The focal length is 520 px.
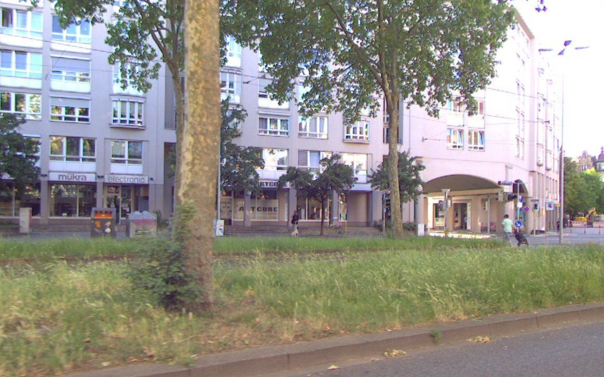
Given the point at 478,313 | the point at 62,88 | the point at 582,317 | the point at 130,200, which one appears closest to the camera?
the point at 478,313

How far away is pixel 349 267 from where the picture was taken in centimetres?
1050

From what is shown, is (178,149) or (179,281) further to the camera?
(178,149)

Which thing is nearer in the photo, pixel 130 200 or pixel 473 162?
pixel 130 200

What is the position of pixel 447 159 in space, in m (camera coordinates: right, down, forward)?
(12.98, -2.50, 48.05)

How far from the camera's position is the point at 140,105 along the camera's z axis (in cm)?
3663

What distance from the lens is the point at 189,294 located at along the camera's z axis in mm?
5681

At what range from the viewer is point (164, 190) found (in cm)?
3911

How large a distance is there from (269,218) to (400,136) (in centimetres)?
1323

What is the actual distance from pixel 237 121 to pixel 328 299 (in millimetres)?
33578

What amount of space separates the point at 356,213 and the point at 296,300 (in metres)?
39.8

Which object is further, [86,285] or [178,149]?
[86,285]

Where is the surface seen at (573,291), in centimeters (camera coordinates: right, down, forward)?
(441, 162, 881)

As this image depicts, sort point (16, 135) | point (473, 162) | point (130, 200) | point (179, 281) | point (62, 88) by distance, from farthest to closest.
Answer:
point (473, 162) > point (130, 200) > point (62, 88) > point (16, 135) > point (179, 281)

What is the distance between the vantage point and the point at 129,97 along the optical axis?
36154 millimetres

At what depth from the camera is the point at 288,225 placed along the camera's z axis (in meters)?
40.4

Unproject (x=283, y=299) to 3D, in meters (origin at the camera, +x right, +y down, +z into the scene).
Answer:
(-0.24, 1.37, 6.57)

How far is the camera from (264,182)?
40.2 metres

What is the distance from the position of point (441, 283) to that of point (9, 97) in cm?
3424

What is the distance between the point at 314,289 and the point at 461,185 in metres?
50.2

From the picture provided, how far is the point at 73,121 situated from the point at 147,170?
5989 mm

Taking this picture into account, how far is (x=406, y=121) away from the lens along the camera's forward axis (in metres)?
45.8

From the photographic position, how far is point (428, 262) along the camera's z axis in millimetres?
9926
